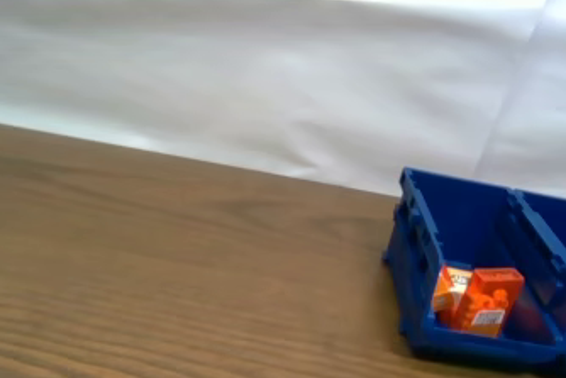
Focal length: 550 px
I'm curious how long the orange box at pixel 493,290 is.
0.050 metres
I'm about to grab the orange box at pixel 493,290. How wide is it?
0.035 metres
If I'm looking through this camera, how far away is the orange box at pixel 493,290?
0.379 metres
